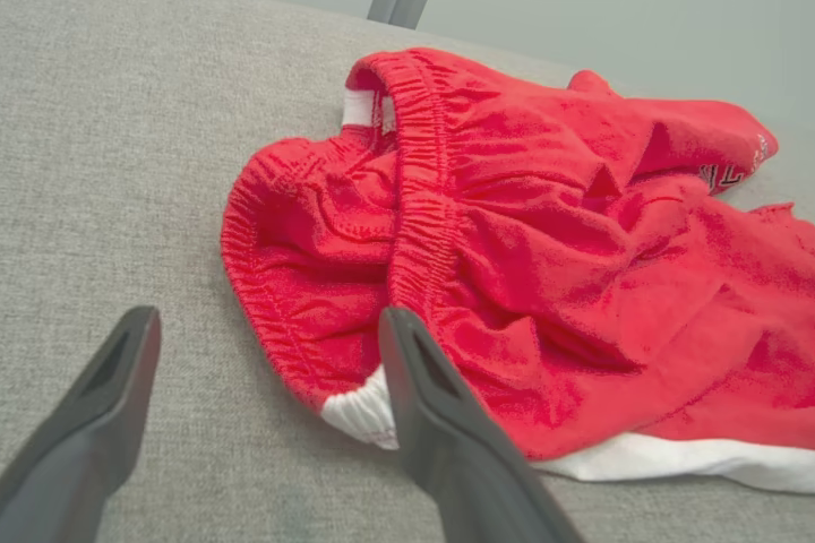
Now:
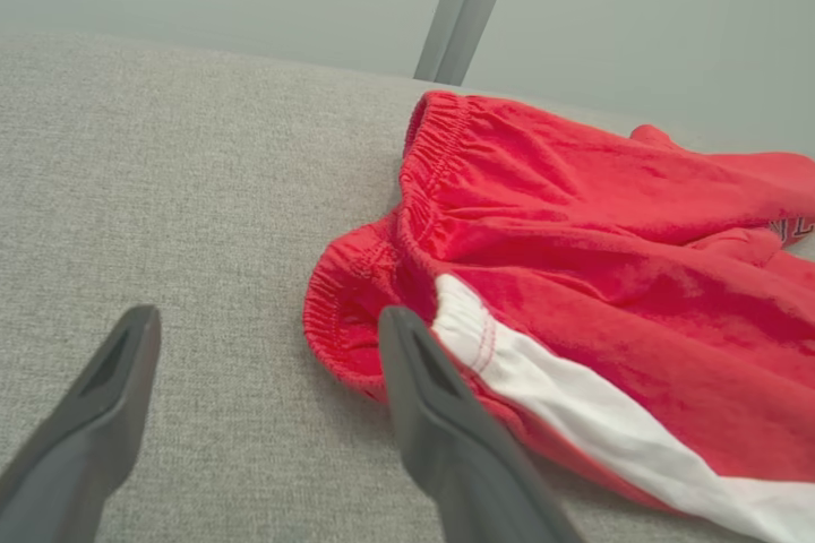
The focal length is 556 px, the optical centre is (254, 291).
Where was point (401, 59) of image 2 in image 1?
out of view
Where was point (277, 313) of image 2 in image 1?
[186, 242]
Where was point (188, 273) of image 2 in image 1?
[91, 197]
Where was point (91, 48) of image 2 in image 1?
out of view
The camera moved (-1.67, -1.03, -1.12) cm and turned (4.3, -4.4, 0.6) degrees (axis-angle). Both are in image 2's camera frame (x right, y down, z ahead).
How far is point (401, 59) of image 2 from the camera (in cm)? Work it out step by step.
Match in image 1: out of view, so can't triangulate
Depth by eye ≈ 70.9 cm
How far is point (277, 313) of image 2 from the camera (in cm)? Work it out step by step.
Match in image 1: (186, 242)
Lens distortion: small
Corrected for the turn = (186, 242) rotated by (-4.3, 4.4, -0.6) degrees = (229, 285)
Parallax in x = 229 - 277 = -48 px
Pixels from centre = 229 - 254 = -25 px
Depth = (focal length × move right - pixels from centre × move ahead) / parallax = (556 × (-1.67) - (-25) × (-1.12)) / (-48) = (-928.52 - 28) / (-48) = -956.52 / (-48) = 19.9 cm
